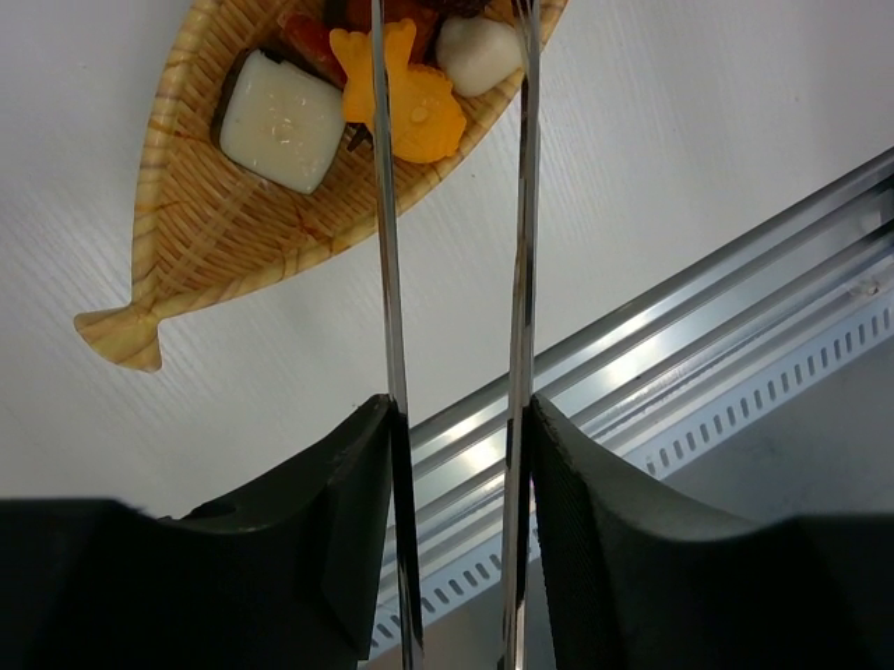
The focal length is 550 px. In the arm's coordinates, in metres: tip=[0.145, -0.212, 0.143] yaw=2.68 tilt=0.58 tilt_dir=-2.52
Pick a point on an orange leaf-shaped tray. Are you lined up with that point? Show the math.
Orange leaf-shaped tray: pixel (221, 233)
Where the gripper would land: (382, 284)
Error right in the image: about -0.067 m
Error up in the image: about 0.032 m
Image right, in the arm's axes = (cos(yaw), sin(yaw)) = (cos(2.68), sin(2.68)) = (-0.895, 0.445)
Image up, in the arm's axes = (-sin(yaw), cos(yaw)) = (-0.445, -0.895)
Move = error right * image right + error up * image up = -0.067 * (-0.895, 0.445) + 0.032 * (-0.445, -0.895) = (0.046, -0.058) m
Target = tip + move = (0.145, -0.212) + (0.046, -0.058) = (0.191, -0.270) m
Distance to move = sqrt(0.046^2 + (-0.058)^2) = 0.074 m
Lined up (within 0.02 m)? 0.074 >= 0.02, so no
